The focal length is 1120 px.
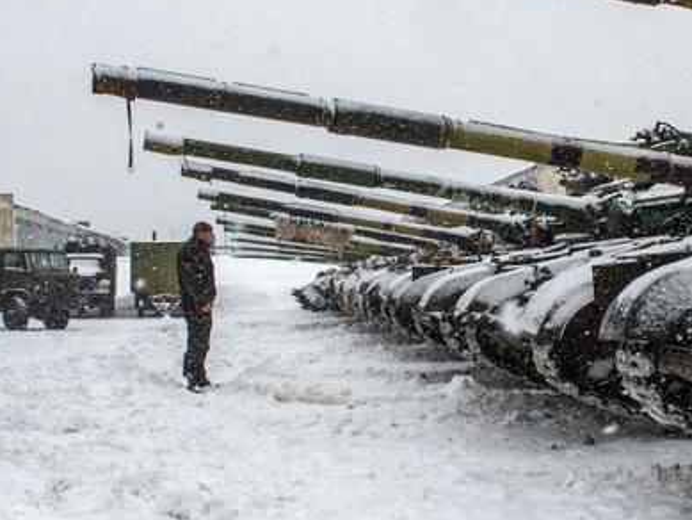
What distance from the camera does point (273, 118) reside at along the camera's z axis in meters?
7.75

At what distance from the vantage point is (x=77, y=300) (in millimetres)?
23996

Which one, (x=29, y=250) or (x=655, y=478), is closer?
(x=655, y=478)

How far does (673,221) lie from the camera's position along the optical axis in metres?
8.58

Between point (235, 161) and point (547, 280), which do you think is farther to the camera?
point (235, 161)

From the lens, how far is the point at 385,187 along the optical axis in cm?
1250

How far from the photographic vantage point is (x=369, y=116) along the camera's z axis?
8.09 metres

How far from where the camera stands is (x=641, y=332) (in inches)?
180

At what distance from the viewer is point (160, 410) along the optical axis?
25.6 feet

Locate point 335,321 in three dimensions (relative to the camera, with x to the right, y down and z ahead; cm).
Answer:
(-19, 122, 2241)

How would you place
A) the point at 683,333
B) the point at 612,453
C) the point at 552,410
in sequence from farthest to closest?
the point at 552,410 → the point at 612,453 → the point at 683,333

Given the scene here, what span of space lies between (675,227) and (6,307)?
591 inches

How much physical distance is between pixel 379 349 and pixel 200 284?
16.9ft

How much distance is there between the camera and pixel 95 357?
12.7m

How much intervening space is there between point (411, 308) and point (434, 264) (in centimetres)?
191

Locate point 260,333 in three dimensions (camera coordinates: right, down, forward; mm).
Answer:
(-1363, 1194, 18250)

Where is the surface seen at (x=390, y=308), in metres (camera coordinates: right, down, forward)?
(0.51, 0.55, 12.50)

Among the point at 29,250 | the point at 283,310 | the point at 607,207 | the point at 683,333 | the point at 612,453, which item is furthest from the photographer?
the point at 283,310

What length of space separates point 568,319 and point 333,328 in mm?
14128

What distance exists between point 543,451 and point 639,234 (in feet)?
12.3

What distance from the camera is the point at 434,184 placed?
11.9 m

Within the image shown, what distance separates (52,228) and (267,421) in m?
51.1

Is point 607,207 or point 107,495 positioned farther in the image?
point 607,207
